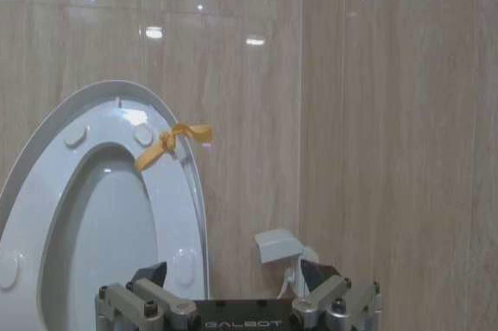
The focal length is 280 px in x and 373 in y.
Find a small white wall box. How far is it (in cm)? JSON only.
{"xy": [278, 244], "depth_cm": 72.2}
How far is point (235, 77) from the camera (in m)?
0.831
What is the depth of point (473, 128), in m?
0.305
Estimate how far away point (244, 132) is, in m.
0.840
